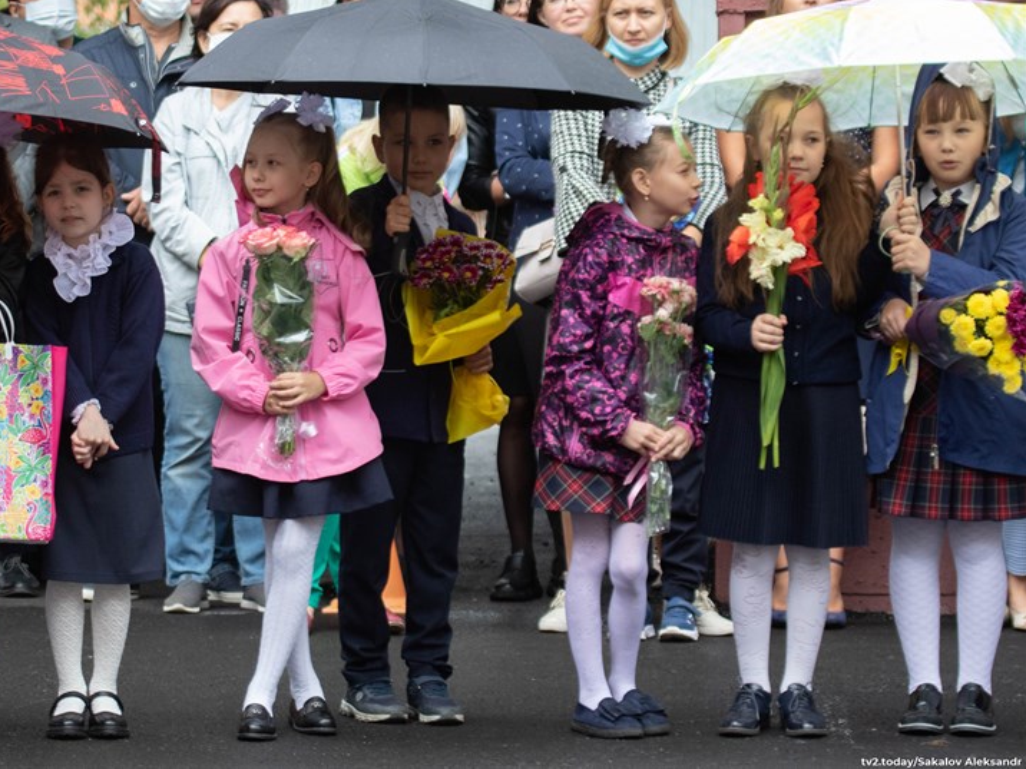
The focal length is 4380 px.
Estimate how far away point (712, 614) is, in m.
16.55
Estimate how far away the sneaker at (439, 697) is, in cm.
1354.7
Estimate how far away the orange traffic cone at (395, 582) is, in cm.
1678.1
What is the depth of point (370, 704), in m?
13.57
